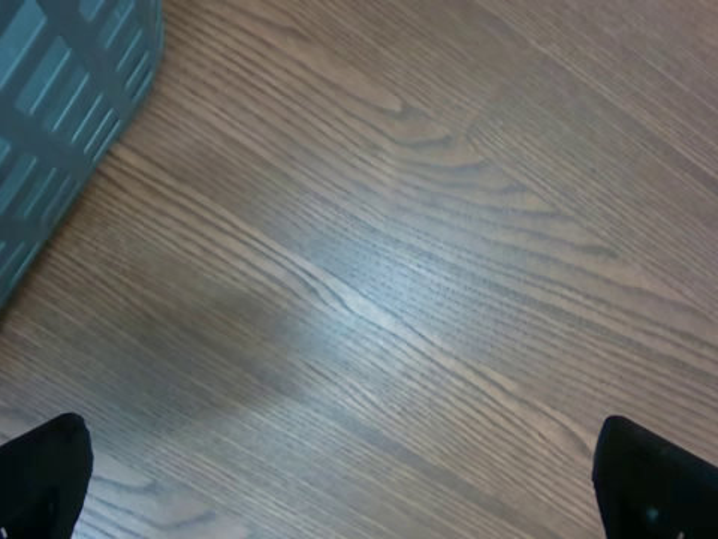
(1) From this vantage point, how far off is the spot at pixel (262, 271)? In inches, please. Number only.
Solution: 11.8
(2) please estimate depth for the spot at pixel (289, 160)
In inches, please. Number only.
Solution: 11.9
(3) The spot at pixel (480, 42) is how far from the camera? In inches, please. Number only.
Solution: 13.1
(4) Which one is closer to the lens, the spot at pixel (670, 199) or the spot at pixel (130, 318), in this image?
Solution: spot at pixel (130, 318)
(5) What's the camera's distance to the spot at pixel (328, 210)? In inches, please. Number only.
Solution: 12.1
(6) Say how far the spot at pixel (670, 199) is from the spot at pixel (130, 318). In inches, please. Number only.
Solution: 14.9
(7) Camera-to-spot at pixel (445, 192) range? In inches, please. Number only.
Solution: 12.8
